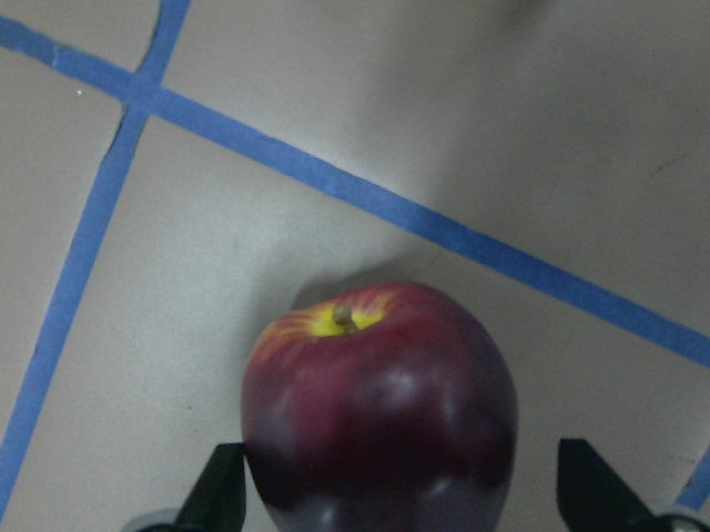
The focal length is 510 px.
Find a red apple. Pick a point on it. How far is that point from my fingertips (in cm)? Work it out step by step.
Where the fingertips would meet: at (397, 452), depth: about 16.0 cm
Red apple: at (381, 423), depth: about 12.7 cm
Forward = object depth - fingertip depth = 12.7 - 16.0 = -3.3 cm
Right of the fingertips: about -0.7 cm
Down from the fingertips: about -1.9 cm
Total distance = sqrt(forward^2 + right^2 + down^2) = sqrt((-3.3)^2 + (-0.7)^2 + (-1.9)^2) = 3.9 cm
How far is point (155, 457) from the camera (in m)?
0.193
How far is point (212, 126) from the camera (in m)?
0.171
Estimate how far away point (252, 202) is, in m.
0.175
